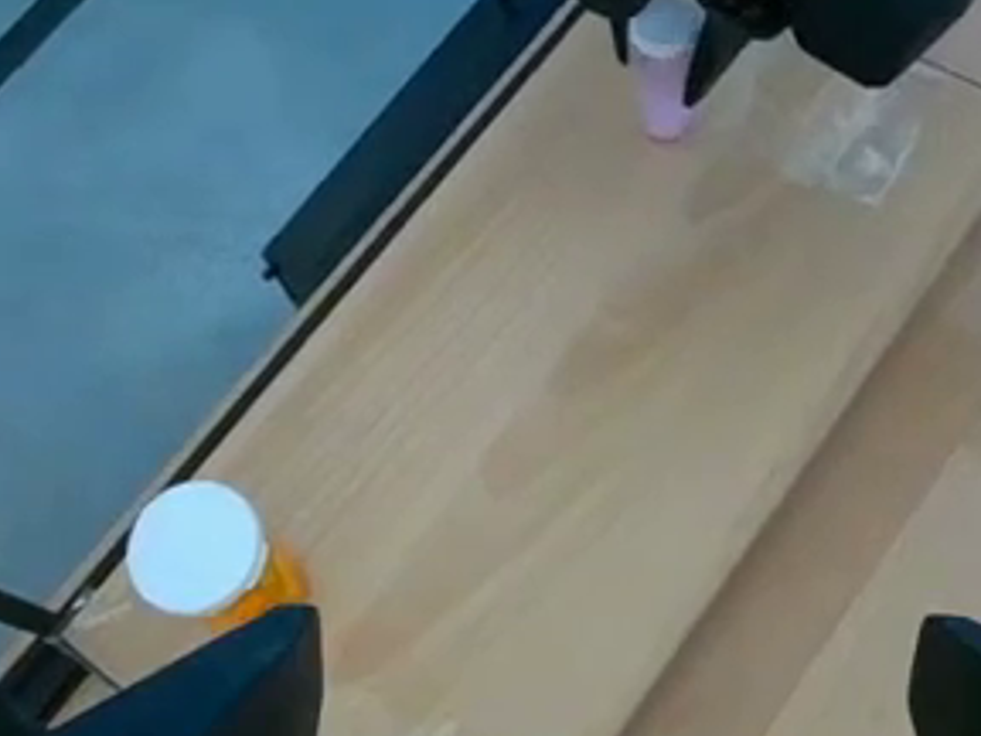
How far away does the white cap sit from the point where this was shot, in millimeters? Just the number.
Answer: 366
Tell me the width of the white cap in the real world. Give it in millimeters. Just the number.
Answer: 48
